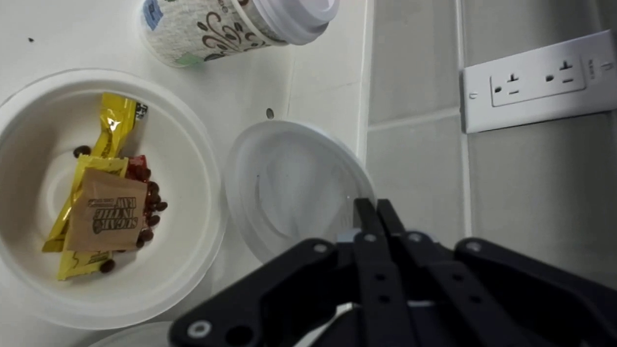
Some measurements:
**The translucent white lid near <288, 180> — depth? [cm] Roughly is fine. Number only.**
19

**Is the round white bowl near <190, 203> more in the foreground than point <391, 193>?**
yes

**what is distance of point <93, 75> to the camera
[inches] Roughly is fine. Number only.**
8

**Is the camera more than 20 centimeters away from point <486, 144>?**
yes

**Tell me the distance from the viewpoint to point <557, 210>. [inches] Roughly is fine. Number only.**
11

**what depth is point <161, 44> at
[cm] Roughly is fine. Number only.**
29

